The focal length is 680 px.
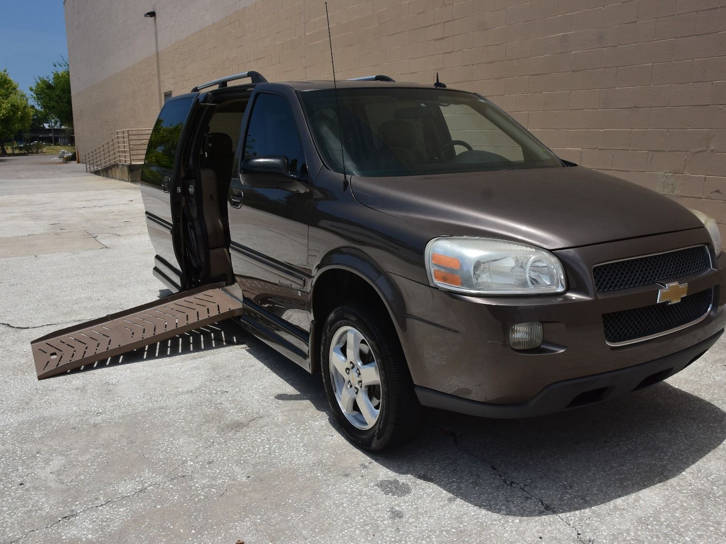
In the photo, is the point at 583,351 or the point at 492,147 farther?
the point at 492,147

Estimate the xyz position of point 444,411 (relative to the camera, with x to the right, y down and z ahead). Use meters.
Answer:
(0.47, 0.80, 3.87)

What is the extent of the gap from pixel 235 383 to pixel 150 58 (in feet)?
72.4

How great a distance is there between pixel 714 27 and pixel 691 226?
356 centimetres

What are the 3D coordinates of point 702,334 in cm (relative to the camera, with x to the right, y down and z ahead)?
(159, 29, 310)

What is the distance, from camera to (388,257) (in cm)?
303

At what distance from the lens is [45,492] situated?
3.15 m

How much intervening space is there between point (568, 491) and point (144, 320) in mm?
3338

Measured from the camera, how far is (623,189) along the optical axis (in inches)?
137

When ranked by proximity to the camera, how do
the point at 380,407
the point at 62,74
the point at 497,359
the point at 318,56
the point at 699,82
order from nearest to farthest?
the point at 497,359 → the point at 380,407 → the point at 699,82 → the point at 318,56 → the point at 62,74

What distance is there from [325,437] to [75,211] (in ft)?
42.6

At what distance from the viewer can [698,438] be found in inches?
134

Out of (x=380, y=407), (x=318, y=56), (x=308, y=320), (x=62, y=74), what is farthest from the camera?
(x=62, y=74)

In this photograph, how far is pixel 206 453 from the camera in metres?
3.46

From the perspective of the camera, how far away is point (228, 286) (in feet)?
18.3

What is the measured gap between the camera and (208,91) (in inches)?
205

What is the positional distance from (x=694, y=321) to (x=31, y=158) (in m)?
61.5

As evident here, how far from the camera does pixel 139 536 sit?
9.11ft

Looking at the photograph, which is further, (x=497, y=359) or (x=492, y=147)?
(x=492, y=147)

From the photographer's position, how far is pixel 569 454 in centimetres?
327

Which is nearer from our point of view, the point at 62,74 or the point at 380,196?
the point at 380,196

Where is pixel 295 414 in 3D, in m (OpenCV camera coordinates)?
(-0.39, 0.82, 3.90)

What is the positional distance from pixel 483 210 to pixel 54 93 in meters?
78.9
